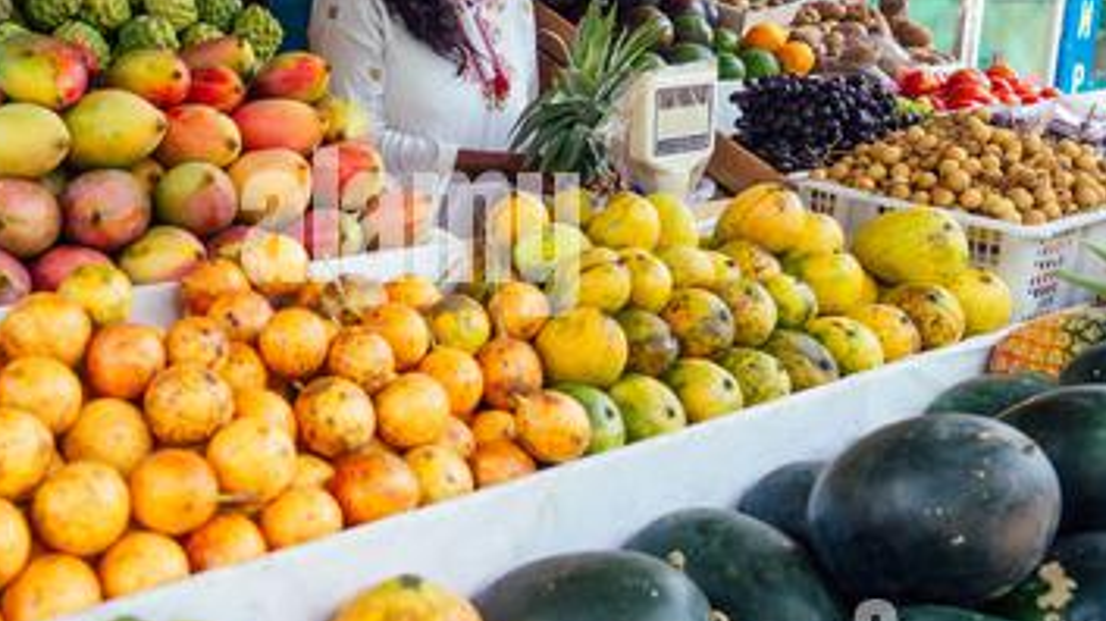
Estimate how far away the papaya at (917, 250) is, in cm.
201.0
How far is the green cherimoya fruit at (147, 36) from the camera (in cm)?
266.4
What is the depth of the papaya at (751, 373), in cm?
162.4
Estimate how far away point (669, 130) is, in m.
2.154
